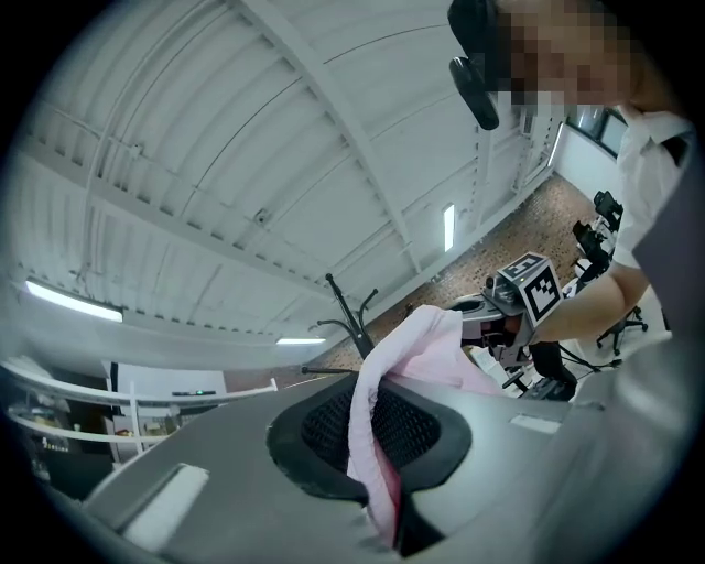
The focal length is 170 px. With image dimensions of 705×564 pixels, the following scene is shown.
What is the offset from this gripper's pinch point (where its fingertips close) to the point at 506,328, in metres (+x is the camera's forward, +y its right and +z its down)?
(0.063, 0.190, 0.005)

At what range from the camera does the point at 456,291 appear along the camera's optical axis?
292.6cm

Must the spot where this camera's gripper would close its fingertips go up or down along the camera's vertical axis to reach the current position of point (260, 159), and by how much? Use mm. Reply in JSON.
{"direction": "up", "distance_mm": 972}

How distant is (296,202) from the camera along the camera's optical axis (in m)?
1.358

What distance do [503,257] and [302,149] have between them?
368.4 cm

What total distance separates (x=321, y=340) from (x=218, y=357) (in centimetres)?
185.5

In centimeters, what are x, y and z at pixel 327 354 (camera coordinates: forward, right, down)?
(379.4, -68.9, 166.5)

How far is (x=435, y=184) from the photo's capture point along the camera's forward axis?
1899 millimetres

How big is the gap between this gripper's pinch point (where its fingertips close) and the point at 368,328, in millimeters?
3562

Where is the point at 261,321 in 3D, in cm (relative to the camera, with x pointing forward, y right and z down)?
(245.9, -153.7, 58.9)

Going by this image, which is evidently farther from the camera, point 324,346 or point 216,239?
point 324,346

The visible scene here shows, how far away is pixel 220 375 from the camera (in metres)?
4.419

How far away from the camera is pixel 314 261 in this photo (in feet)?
6.722

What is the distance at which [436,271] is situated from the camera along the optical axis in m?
3.212

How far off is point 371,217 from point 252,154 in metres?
1.377

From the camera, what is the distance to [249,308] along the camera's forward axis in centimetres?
211.1

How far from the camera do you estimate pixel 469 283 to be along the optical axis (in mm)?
2841

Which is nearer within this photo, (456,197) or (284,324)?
(456,197)

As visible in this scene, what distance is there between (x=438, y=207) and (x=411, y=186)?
0.807 metres

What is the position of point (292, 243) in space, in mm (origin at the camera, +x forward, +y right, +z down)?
(1690, -684, -439)

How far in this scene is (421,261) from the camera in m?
3.333

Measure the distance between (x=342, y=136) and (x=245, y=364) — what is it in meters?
3.658

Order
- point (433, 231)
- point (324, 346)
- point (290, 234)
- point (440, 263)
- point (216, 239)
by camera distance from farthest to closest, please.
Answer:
point (324, 346)
point (440, 263)
point (433, 231)
point (290, 234)
point (216, 239)

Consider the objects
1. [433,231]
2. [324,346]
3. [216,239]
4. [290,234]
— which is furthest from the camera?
[324,346]

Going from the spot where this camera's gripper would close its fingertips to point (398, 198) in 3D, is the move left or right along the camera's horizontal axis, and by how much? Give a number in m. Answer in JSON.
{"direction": "right", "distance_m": 0.495}

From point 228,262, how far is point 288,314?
5.072 ft

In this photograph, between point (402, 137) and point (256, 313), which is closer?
point (402, 137)
